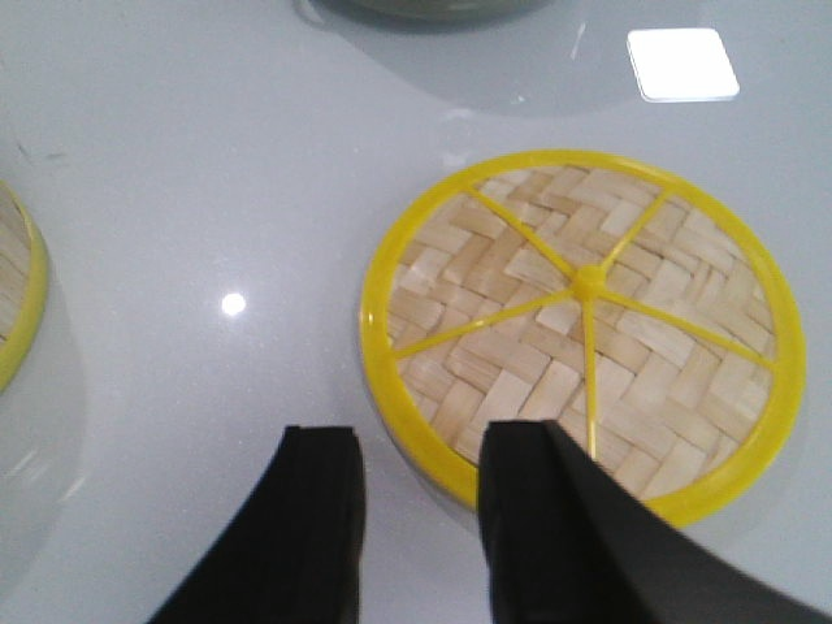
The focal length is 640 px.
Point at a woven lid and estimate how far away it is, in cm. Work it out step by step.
Pixel: (576, 289)
Edge pixels: (363, 310), (802, 354)
Span in pixels = √((802 - 363)² + (354 - 310)²) = 441 px
Real span ≈ 21.6 cm
Distance = focal length × real span / span in pixels = 640 × 21.6 / 441 = 31.3 cm
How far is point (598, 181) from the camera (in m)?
0.358
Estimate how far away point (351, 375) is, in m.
0.326
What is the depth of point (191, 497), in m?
0.296
